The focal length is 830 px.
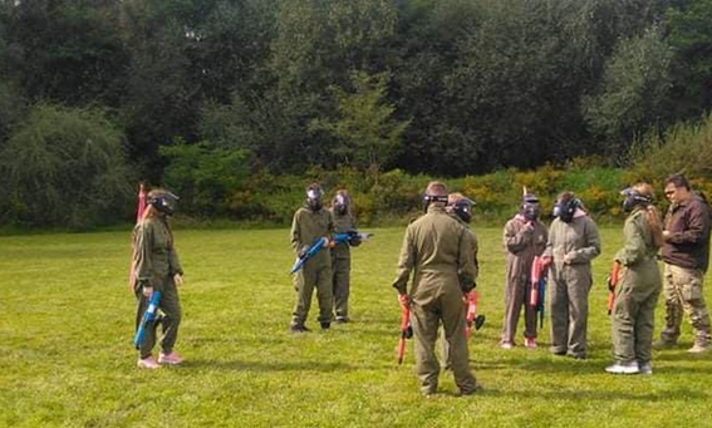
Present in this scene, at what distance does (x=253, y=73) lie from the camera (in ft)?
156

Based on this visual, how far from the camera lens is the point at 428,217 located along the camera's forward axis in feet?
27.7

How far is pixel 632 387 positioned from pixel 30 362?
6956 mm

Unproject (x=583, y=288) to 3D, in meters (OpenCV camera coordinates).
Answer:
(2.69, 0.88, 9.70)

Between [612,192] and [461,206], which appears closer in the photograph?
[461,206]

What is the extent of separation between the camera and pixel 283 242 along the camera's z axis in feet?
89.3

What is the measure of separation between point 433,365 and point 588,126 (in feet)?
117

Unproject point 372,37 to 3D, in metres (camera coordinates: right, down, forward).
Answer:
(0.85, -9.06, 42.94)

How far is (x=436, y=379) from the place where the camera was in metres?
8.31

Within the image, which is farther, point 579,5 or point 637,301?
point 579,5

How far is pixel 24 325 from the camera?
12425mm

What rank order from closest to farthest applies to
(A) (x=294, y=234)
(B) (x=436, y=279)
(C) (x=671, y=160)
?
1. (B) (x=436, y=279)
2. (A) (x=294, y=234)
3. (C) (x=671, y=160)

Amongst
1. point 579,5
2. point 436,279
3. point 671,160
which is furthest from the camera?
point 579,5

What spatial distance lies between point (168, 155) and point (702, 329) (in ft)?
112

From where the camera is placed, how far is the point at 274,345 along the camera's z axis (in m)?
10.9

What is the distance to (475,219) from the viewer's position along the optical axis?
116 ft

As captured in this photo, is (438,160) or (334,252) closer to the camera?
(334,252)

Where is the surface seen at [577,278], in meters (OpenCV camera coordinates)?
(2.63, 0.76, 9.76)

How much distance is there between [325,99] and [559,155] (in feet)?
41.6

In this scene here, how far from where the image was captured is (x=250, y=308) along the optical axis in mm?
13858

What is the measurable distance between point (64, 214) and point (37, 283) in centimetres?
1827

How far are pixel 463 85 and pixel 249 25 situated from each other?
12.9 metres

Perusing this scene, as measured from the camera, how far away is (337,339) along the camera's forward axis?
1130cm
